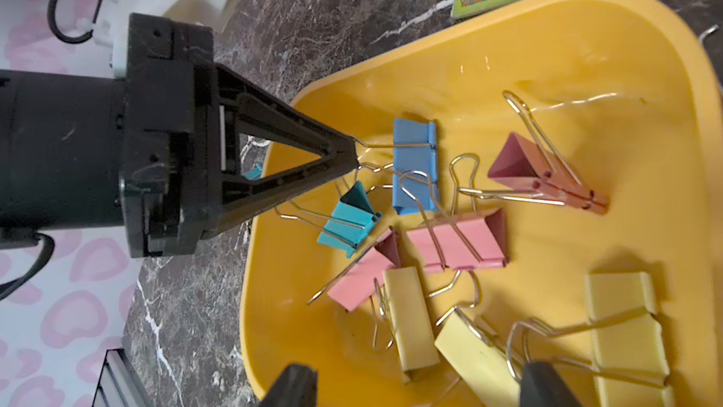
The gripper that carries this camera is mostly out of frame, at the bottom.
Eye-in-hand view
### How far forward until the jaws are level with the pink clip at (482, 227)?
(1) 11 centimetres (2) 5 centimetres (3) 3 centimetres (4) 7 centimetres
(1)

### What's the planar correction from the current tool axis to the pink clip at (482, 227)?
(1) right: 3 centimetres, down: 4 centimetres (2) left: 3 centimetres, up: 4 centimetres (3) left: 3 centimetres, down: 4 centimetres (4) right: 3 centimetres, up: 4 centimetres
(1)

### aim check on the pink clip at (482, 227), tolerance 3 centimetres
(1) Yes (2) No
(2)

